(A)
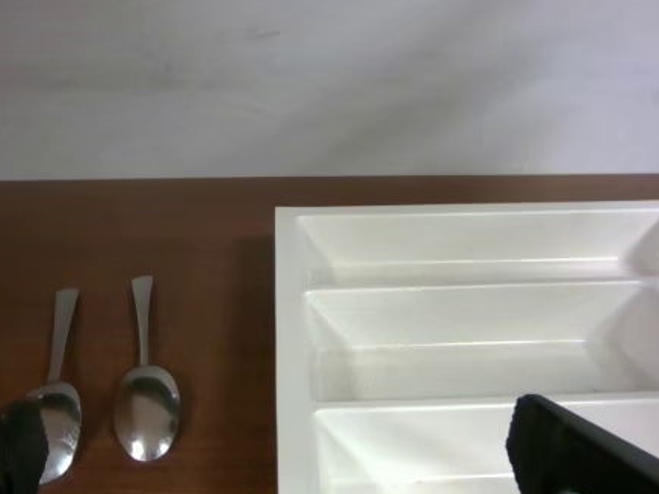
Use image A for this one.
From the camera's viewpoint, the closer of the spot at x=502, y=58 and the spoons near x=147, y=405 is the spoons near x=147, y=405.
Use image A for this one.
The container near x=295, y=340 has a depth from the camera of 29.1 cm.
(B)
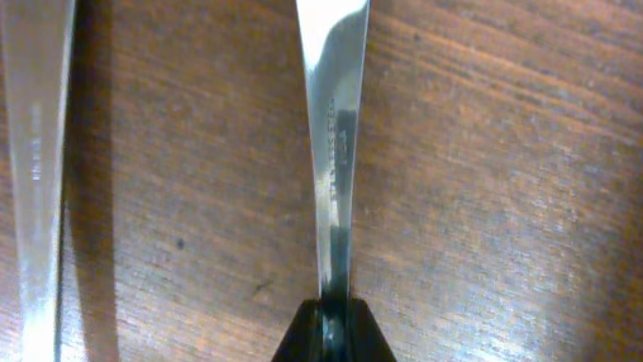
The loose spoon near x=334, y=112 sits 9.8 cm from the camera.
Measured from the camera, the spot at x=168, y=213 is 10.8 cm away.
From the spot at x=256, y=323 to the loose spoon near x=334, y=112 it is 5.8 cm.
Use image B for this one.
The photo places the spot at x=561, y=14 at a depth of 9.3 cm.
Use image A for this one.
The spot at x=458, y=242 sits 45.0 cm from the camera.
